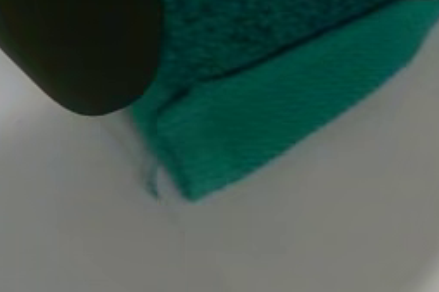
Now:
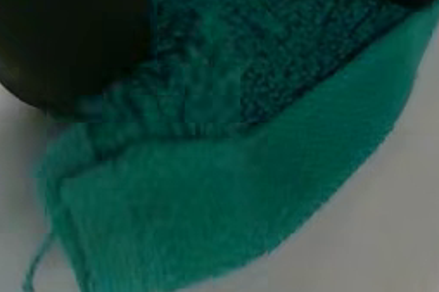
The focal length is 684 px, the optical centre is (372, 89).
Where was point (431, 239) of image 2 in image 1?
out of view
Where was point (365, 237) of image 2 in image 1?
out of view
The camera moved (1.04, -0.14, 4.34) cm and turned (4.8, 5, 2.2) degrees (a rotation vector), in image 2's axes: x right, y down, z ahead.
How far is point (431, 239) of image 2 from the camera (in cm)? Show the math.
Match in image 1: out of view, so can't triangulate
Estimated depth ≈ 13.1 cm
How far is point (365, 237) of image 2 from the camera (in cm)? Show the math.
Match in image 1: out of view, so can't triangulate
Estimated depth ≈ 12.2 cm
